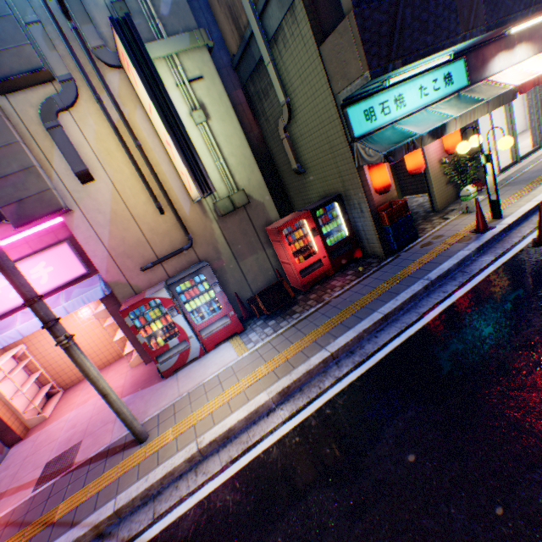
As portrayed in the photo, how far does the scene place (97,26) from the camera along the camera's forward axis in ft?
19.9

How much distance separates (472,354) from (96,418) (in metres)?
7.96

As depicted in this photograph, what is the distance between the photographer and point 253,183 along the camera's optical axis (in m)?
7.86

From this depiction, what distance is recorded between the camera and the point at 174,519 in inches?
147

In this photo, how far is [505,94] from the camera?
7492 millimetres

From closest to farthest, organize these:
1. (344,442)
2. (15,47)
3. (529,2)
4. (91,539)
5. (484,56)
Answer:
(344,442) < (91,539) < (15,47) < (529,2) < (484,56)

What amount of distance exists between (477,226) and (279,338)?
5.66m

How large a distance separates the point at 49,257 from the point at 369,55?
850 cm

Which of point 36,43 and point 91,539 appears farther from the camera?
point 36,43

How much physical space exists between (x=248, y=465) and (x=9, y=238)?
731cm

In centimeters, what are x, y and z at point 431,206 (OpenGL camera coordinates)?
(548, 221, -925)

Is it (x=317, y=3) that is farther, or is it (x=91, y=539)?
(x=317, y=3)

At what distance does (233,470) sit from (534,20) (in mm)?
13472

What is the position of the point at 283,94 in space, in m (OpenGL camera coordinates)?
(0.35, 5.01, -7.69)

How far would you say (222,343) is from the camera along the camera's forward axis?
7.27 m

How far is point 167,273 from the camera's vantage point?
733 centimetres

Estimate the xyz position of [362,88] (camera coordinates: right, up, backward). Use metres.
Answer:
(2.03, 4.04, -6.00)

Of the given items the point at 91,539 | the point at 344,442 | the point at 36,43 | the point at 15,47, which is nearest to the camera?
the point at 344,442

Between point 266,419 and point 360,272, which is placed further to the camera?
point 360,272

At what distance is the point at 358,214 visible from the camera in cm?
784

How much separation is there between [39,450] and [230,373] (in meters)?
5.00

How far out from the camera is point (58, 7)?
577 cm

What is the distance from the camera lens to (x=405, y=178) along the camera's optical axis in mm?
11922
